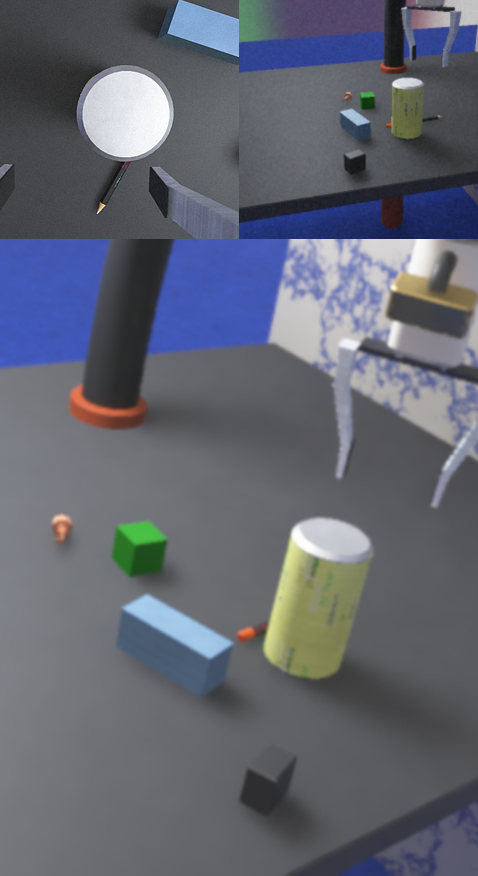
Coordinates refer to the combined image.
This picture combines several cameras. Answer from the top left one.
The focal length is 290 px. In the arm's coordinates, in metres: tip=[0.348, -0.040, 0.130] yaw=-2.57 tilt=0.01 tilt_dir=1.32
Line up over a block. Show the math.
Block: pixel (210, 33)
Where the gripper would land: (84, 128)
Offset right in the image ≈ 0.115 m
Offset up in the image ≈ 0.099 m
Image right, in the arm's axes = (cos(yaw), sin(yaw)) = (cos(-2.57), sin(-2.57)) = (-0.841, -0.541)
Image up, in the arm's axes = (-sin(yaw), cos(yaw)) = (0.541, -0.841)
Move = offset right · image right + offset up · image up = 0.115 · (-0.841, -0.541) + 0.099 · (0.541, -0.841) = (-0.043, -0.145) m
Goal = tip + move = (0.348, -0.040) + (-0.043, -0.145) = (0.305, -0.185) m
Length of the move = √((-0.043)² + (-0.145)²) = 0.151 m
Lined up before moving (within 0.02 m)? 0.151 ≥ 0.02, so no
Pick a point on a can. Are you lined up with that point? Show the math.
Can: pixel (124, 113)
Where the gripper would land: (84, 128)
Offset right in the image ≈ 0.026 m
Offset up in the image ≈ 0.032 m
Image right, in the arm's axes = (cos(yaw), sin(yaw)) = (cos(-2.57), sin(-2.57)) = (-0.841, -0.541)
Image up, in the arm's axes = (-sin(yaw), cos(yaw)) = (0.541, -0.841)
Move = offset right · image right + offset up · image up = 0.026 · (-0.841, -0.541) + 0.032 · (0.541, -0.841) = (-0.005, -0.041) m
Goal = tip + move = (0.348, -0.040) + (-0.005, -0.041) = (0.343, -0.081) m
Length of the move = √((-0.005)² + (-0.041)²) = 0.041 m
Lined up (within 0.02 m)? 0.041 ≥ 0.02, so no
